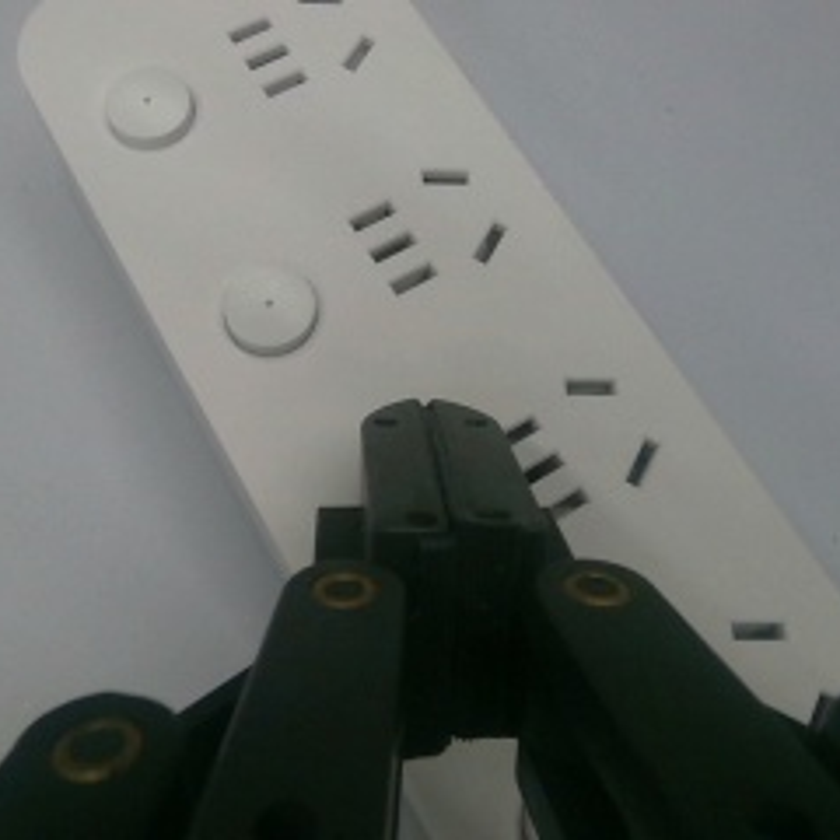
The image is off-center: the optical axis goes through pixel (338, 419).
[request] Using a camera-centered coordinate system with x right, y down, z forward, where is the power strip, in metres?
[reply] (0.004, -0.023, 0.118)
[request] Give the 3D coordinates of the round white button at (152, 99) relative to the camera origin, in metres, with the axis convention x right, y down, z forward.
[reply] (-0.031, -0.052, 0.124)
